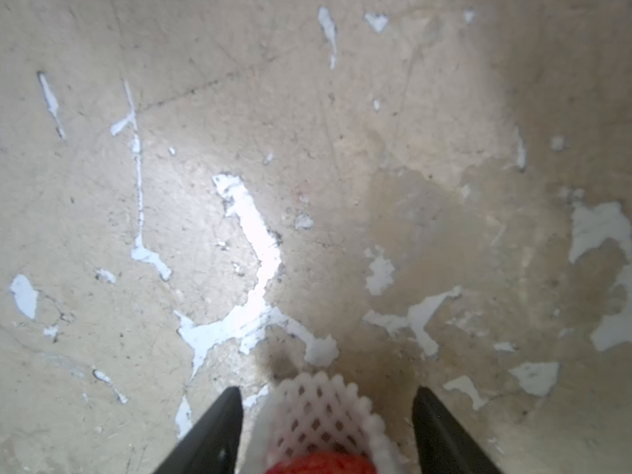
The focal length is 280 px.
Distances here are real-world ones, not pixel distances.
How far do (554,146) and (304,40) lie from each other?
7.2cm

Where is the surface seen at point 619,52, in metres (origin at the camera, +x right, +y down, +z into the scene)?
(0.075, -0.042, 0.068)

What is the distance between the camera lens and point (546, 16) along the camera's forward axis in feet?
0.225

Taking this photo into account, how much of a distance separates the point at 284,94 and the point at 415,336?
0.272 feet

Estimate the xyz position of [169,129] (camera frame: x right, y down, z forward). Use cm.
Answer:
(-4.5, -3.1, 9.0)

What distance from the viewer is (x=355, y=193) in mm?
86

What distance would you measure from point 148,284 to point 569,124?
0.456 feet

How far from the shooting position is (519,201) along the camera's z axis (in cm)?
8.0

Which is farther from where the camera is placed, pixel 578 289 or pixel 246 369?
pixel 246 369

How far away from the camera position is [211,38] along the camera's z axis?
3.21 inches

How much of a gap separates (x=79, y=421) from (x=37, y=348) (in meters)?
0.036

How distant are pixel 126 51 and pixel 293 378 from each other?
0.367 feet

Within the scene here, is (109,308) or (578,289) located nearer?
(578,289)

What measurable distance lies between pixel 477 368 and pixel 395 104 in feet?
0.278

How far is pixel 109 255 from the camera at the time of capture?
0.105 m

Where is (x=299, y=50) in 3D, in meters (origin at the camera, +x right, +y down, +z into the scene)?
(-0.004, -0.047, 0.079)

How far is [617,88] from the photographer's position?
0.070 metres

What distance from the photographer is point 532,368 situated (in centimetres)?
9.2

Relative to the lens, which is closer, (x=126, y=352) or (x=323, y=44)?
(x=323, y=44)

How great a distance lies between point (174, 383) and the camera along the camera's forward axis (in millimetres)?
117

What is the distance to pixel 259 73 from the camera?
82 mm
